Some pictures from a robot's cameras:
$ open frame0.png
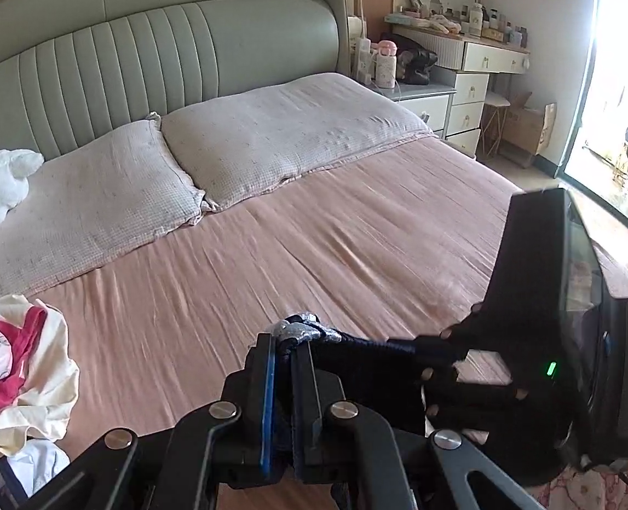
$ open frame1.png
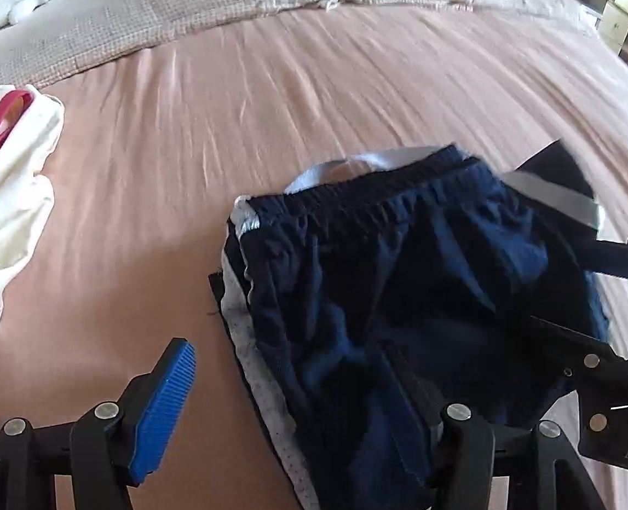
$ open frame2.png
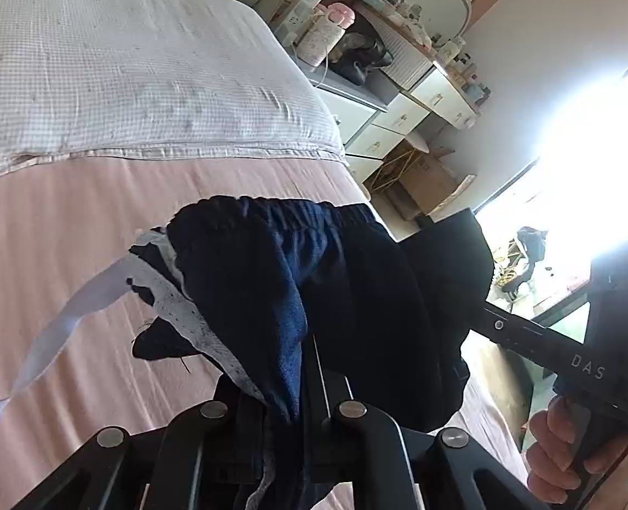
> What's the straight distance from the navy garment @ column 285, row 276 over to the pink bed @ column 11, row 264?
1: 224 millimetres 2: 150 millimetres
1
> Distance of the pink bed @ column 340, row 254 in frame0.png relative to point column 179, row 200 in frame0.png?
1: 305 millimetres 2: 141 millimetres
1
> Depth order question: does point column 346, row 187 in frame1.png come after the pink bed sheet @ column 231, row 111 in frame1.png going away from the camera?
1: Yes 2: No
2
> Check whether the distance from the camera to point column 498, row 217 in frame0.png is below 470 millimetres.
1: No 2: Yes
1
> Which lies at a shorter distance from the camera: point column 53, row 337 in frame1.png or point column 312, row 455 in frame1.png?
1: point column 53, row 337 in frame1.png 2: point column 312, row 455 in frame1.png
2
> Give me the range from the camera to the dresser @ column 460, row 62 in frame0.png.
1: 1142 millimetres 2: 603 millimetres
1
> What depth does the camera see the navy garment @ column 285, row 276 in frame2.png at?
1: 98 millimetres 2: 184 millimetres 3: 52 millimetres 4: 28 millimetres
1
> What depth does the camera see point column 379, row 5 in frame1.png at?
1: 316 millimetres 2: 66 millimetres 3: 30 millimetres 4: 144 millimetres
1
